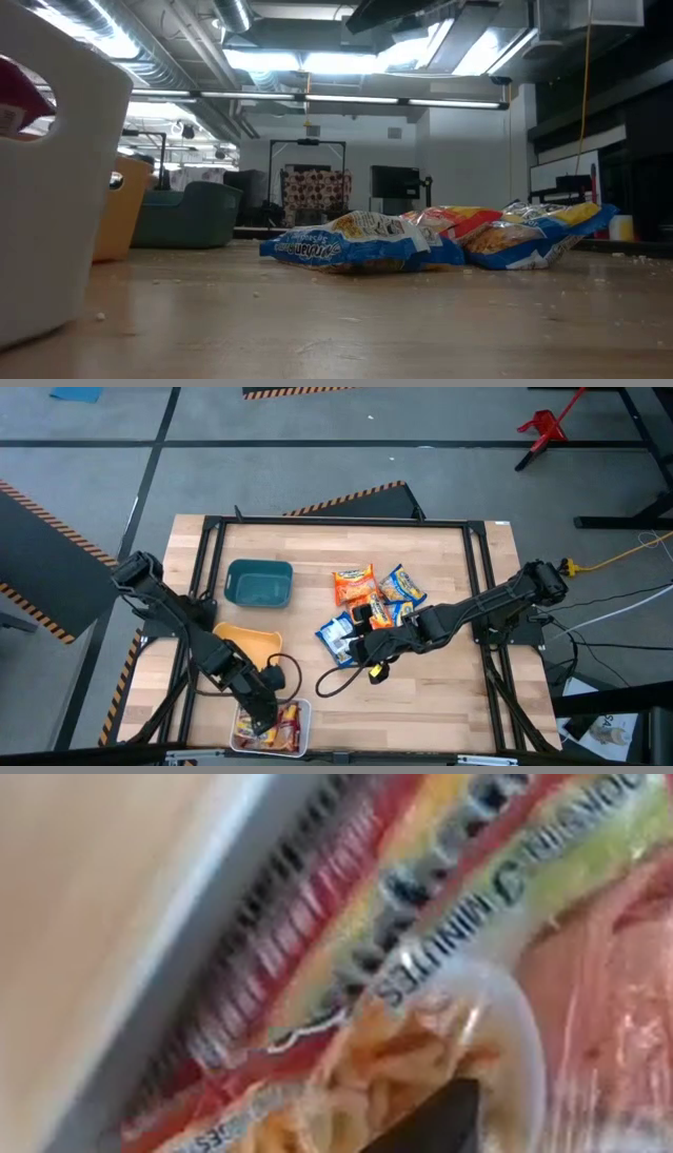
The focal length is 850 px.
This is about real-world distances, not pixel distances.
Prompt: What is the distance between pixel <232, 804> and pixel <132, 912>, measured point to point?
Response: 0.034m.

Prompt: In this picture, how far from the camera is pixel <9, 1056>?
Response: 0.212m.

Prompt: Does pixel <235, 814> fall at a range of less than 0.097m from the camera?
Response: No.

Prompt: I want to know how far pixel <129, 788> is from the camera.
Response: 0.205m.

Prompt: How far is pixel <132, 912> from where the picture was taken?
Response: 0.212m.

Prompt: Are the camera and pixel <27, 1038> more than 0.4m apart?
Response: No.

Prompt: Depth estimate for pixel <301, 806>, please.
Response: 0.217m.

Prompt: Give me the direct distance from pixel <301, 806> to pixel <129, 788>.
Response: 0.039m.

